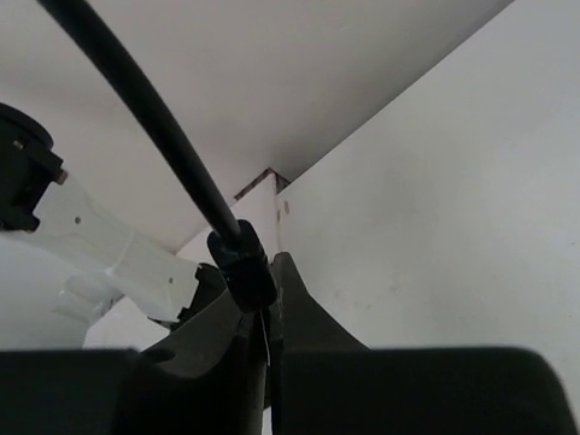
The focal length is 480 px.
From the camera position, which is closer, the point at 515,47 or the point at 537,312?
the point at 537,312

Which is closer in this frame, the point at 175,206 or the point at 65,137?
the point at 65,137

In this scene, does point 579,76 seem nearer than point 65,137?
Yes

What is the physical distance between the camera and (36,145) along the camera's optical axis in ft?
1.245

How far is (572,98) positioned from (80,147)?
0.679 metres

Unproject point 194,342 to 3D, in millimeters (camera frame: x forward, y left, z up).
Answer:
(81, 16, -21)

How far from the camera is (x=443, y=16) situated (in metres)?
0.671

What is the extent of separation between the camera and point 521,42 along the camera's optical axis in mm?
534

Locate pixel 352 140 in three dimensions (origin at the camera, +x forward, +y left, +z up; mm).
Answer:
(689, -91, 112)

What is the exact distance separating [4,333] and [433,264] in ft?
3.420

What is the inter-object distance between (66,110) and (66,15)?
724 millimetres

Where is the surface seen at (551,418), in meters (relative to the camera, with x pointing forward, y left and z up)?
(0.031, -0.017, -0.013)

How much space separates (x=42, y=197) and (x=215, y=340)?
0.363 meters

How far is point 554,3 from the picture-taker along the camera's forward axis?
20.71 inches

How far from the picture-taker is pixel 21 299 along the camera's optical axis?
1030mm

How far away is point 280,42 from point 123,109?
0.847 feet

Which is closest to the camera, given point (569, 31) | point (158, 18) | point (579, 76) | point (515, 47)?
point (579, 76)

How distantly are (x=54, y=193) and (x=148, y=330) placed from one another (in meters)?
0.514

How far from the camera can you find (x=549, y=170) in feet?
1.410

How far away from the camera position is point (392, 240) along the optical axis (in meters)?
0.533

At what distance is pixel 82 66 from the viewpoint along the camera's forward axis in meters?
0.663

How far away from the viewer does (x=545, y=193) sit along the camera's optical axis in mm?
420

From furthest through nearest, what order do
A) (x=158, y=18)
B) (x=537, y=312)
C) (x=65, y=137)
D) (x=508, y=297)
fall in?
(x=65, y=137)
(x=158, y=18)
(x=508, y=297)
(x=537, y=312)
